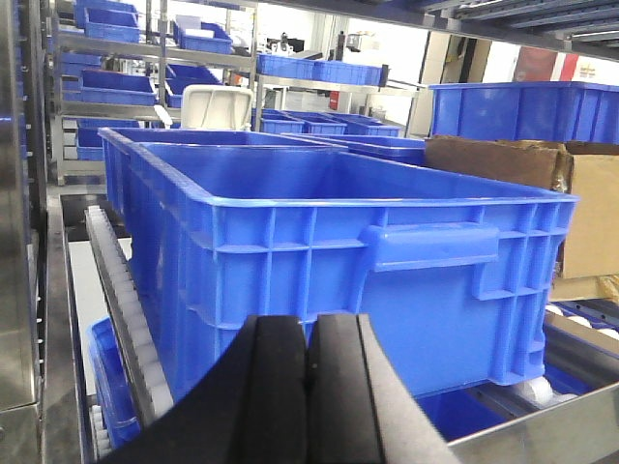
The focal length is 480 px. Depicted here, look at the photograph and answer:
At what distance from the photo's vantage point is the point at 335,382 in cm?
8.7

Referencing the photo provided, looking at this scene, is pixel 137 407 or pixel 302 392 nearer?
pixel 302 392

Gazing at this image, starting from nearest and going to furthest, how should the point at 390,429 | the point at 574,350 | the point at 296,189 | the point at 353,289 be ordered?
the point at 390,429, the point at 353,289, the point at 574,350, the point at 296,189

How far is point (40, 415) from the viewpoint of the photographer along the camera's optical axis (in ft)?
1.118

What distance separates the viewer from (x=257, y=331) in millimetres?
105

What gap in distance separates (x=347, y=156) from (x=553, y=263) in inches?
14.45

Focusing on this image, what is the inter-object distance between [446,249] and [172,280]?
8.21 inches

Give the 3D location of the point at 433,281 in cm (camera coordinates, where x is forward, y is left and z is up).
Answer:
(36.5, -10.3, -5.3)

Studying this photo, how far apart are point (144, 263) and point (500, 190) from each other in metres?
0.376

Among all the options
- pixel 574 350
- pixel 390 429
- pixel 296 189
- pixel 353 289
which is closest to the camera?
pixel 390 429

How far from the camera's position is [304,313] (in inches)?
12.57

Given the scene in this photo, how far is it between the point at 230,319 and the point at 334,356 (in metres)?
0.216

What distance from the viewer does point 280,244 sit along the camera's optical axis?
30.2 centimetres

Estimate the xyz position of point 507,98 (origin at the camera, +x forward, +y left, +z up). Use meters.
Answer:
(0.958, -0.416, 0.228)

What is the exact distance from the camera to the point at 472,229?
353 millimetres

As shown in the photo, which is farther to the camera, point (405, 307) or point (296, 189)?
point (296, 189)

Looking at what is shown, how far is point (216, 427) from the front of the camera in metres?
0.074

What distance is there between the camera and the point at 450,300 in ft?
1.244

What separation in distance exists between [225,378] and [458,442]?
0.956 feet

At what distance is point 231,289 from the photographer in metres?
0.296

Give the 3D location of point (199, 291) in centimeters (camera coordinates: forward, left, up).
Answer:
(31.2, 6.4, -5.2)

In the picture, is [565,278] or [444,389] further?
[565,278]
